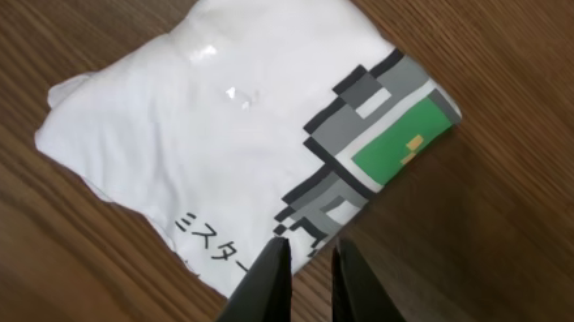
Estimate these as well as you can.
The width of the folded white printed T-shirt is 16.7 centimeters.
